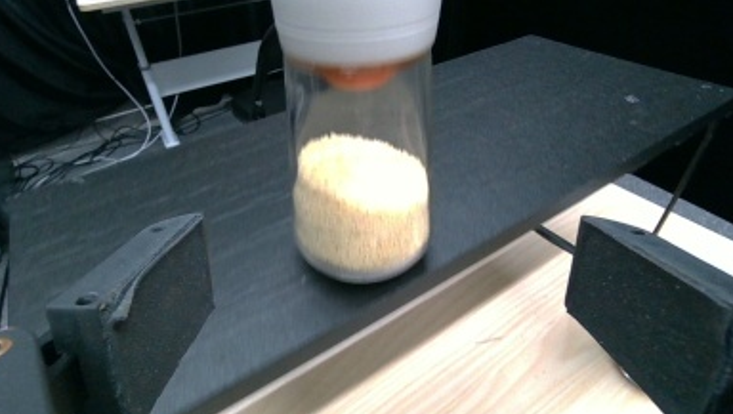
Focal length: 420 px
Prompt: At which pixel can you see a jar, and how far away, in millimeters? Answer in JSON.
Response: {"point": [359, 174], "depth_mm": 176}

